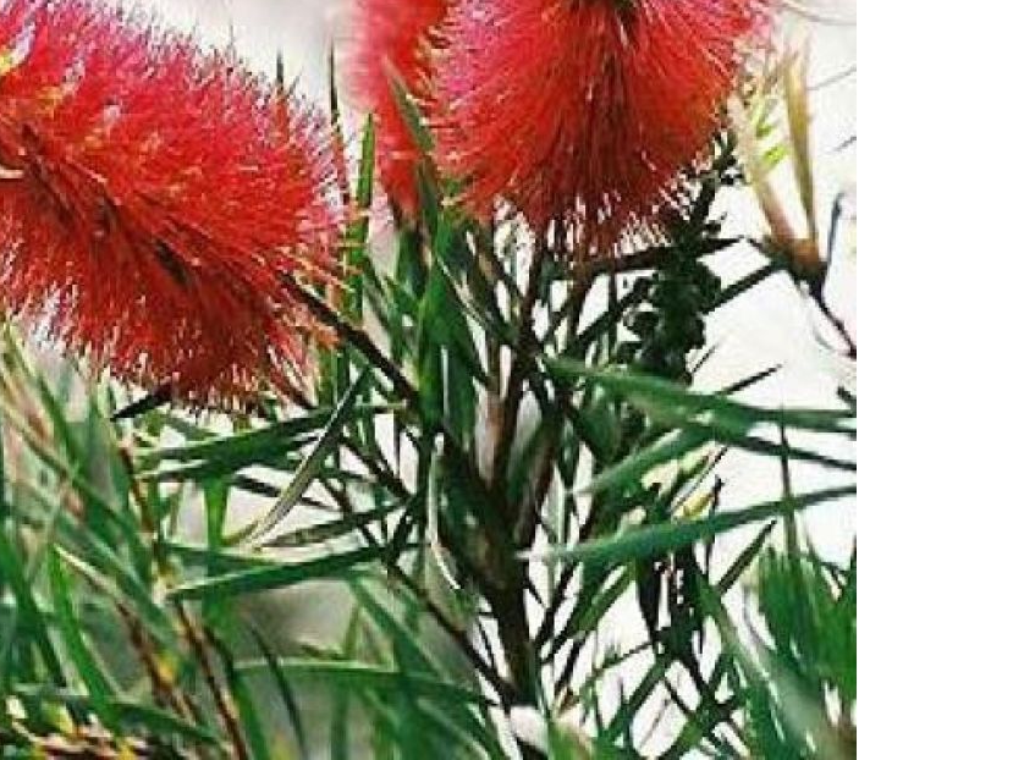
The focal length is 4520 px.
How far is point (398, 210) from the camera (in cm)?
78.5
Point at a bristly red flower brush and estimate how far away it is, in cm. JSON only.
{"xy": [600, 42], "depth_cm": 75.9}
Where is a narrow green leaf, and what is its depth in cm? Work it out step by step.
Location: (684, 532)
Edge pixels: (524, 556), (854, 491)
Size in pixels = sqrt((854 - 524)^2 + (556 - 491)^2) = 336 px
Actual size: about 5.7 cm
Distance = focal length * actual size / size in pixels = 4520 * 5.7 / 336 = 76.7 cm
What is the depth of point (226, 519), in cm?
80.4
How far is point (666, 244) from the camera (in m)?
0.77
